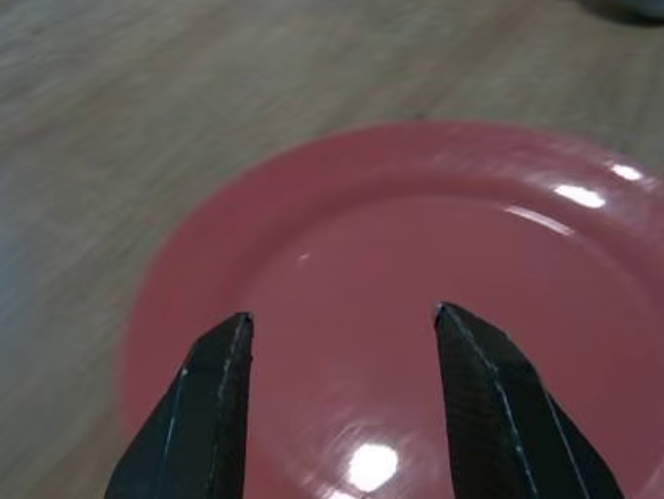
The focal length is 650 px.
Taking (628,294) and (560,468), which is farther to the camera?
(628,294)

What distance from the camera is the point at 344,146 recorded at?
0.277m

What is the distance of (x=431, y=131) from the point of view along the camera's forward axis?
0.279m

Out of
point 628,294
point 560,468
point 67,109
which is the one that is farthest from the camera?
point 67,109

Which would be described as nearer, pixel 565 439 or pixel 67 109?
pixel 565 439

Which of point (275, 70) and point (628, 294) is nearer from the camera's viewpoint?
point (628, 294)

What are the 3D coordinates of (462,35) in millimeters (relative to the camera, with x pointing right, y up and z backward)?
(75, 124, -378)

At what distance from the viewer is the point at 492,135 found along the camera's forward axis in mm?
273

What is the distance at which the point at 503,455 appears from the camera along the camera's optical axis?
0.249 feet

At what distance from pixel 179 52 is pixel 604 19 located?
25.1 centimetres

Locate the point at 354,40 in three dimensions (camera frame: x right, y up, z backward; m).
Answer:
(0.013, 0.124, -0.385)

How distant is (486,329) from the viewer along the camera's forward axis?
9.4 centimetres

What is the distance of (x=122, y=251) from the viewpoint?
265 mm

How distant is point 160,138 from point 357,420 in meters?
0.195

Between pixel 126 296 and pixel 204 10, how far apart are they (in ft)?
0.859

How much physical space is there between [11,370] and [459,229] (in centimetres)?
17.4

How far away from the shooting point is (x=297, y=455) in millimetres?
190

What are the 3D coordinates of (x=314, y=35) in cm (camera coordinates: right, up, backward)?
(-1.1, 13.1, -39.5)

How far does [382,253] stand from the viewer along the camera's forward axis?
0.807 feet

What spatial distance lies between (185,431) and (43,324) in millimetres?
194

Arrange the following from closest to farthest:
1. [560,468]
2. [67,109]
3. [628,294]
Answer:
[560,468], [628,294], [67,109]

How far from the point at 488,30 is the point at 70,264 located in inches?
10.52

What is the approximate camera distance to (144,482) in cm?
6.7
